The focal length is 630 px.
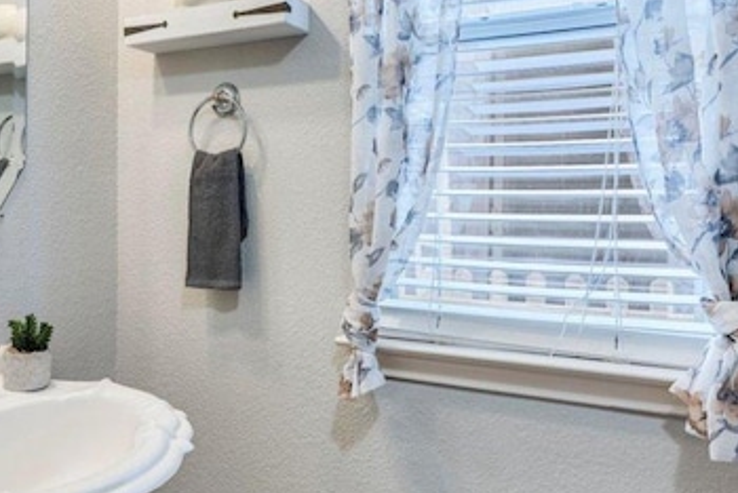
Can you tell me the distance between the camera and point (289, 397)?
1501 millimetres

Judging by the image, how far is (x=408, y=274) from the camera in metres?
1.42

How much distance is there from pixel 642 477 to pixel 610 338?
0.25m

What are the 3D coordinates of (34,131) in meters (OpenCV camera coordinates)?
(-0.78, -0.27, 1.36)

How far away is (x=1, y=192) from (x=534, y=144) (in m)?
1.14

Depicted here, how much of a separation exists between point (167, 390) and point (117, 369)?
16cm

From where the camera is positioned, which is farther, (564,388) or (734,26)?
(564,388)

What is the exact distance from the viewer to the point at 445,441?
139cm

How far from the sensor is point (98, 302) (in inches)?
61.8

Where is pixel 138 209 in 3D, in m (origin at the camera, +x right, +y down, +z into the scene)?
(-0.61, -0.10, 1.59)

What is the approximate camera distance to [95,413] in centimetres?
118

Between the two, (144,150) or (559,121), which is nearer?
(559,121)

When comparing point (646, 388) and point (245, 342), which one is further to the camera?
point (245, 342)

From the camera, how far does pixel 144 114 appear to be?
5.12 ft

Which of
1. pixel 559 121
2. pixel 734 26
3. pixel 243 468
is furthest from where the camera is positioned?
pixel 243 468

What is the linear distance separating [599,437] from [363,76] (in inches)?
32.4

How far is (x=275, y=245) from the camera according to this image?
1.48 m

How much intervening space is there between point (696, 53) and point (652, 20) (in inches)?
3.6

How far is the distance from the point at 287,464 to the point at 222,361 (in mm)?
280

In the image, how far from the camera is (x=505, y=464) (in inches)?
53.4

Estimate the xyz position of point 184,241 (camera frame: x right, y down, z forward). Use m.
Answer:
(-0.47, -0.01, 1.56)

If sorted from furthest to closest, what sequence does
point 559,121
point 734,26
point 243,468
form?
point 243,468 → point 559,121 → point 734,26

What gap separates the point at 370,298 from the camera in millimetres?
1333
